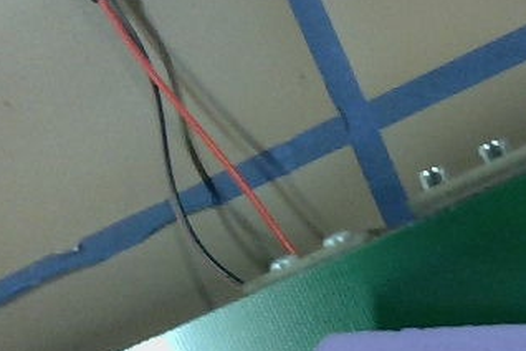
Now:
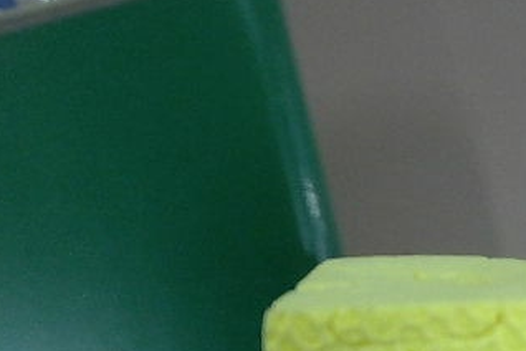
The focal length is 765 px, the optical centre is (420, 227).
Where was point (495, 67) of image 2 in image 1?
out of view
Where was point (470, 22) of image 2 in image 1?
out of view
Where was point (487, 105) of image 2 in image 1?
out of view
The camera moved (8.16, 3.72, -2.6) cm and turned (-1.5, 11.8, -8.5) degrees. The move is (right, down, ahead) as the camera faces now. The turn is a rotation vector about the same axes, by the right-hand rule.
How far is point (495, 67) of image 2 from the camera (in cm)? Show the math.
Same point in image 1: out of view, so can't triangulate
Depth by eye ~ 26.3 cm
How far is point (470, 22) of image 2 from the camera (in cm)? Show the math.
Same point in image 1: out of view, so can't triangulate
Depth by eye ~ 26.2 cm
